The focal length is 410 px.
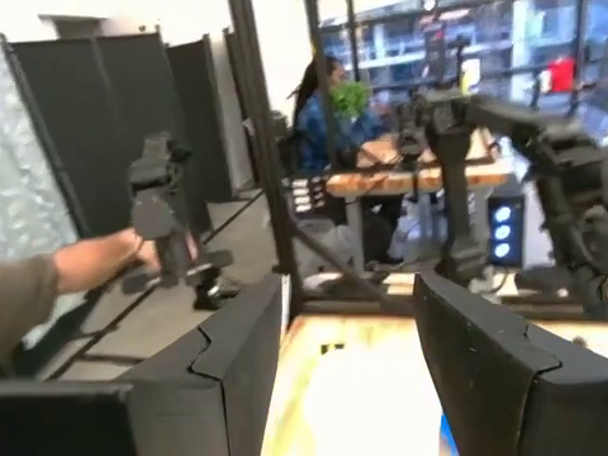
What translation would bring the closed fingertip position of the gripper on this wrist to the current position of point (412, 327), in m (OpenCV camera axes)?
(0.213, 0.190, 0.748)

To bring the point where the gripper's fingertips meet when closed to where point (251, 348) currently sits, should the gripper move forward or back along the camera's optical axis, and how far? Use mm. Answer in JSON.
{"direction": "back", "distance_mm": 36}

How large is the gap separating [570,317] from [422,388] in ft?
1.188

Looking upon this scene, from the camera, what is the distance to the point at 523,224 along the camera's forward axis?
2.328m

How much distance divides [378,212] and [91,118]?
2.224 metres

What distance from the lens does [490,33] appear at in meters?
3.935

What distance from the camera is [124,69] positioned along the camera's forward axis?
10.561ft

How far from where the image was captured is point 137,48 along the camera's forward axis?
10.839 ft

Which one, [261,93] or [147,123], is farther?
[147,123]

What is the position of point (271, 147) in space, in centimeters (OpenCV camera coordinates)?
(-6.4, -16.1, 82.6)

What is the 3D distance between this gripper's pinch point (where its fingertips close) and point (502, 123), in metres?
0.561

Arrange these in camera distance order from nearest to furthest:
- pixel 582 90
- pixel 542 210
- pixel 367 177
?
pixel 542 210
pixel 367 177
pixel 582 90

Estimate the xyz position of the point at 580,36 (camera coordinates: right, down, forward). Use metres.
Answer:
(2.589, -1.795, 3.726)

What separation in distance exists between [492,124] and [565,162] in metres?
0.143

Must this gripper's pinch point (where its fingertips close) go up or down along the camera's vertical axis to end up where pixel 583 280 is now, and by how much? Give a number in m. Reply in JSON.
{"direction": "down", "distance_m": 0.047}

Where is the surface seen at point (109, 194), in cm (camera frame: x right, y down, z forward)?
(-144.4, -25.1, 310.7)

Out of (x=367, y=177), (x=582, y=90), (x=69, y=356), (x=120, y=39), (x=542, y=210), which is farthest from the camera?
(x=582, y=90)

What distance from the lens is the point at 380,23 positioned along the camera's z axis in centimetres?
415.9

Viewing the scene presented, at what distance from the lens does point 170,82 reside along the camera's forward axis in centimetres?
356.4

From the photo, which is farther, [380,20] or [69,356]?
[380,20]

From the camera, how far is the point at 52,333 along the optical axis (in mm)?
2398

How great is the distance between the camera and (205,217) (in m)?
3.906

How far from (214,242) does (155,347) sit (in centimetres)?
145.4

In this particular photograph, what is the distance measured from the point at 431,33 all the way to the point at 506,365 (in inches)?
181.34

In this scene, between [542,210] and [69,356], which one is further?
[69,356]

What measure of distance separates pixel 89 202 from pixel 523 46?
13.402ft

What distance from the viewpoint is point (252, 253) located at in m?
3.380
